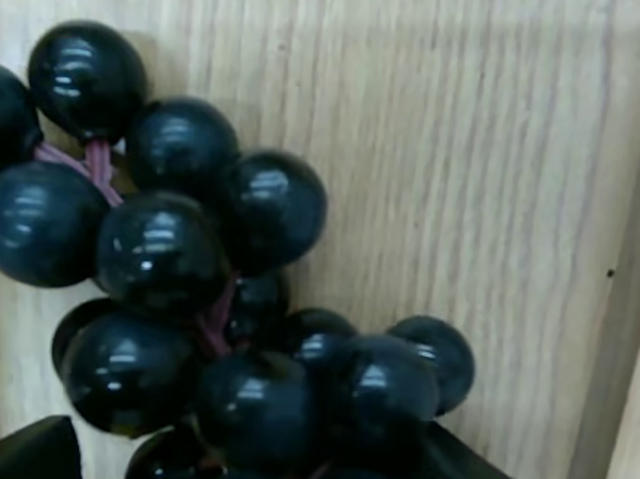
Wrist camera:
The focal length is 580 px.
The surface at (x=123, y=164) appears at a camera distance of 11.4 cm.
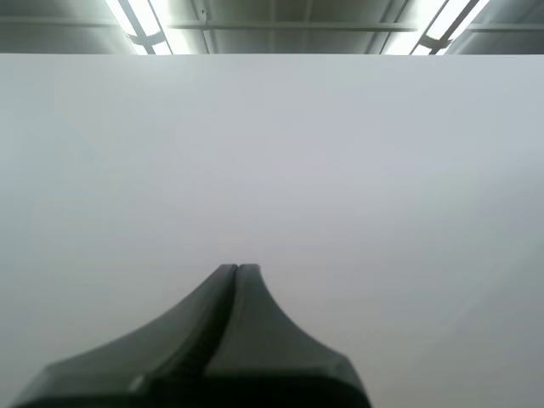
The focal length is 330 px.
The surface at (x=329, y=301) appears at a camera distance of 52.0 cm.
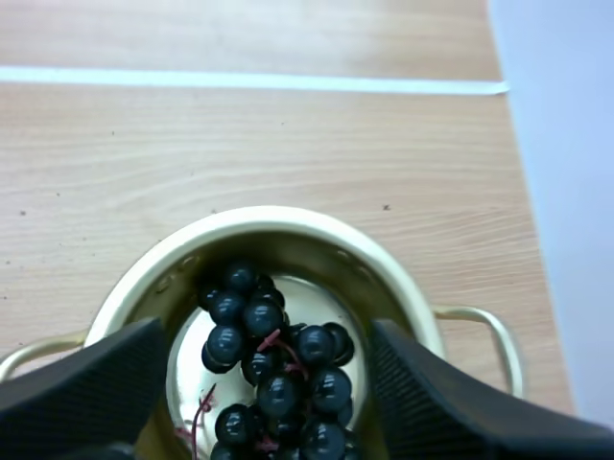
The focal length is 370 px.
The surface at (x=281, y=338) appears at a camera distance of 19.6 cm.
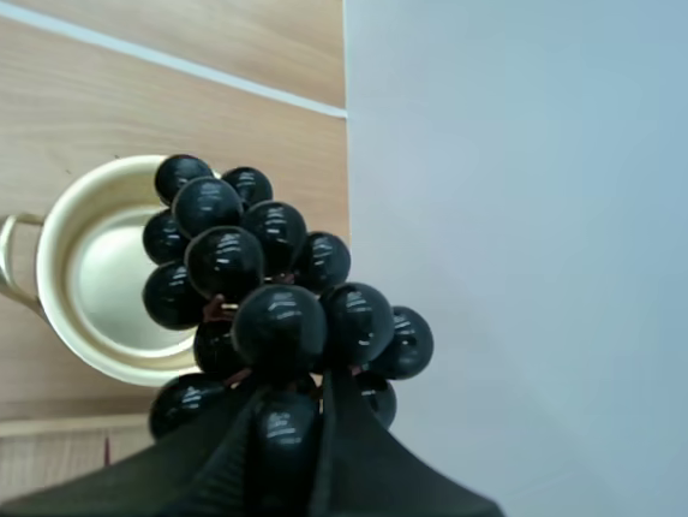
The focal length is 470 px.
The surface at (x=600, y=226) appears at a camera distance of 27.8 cm.
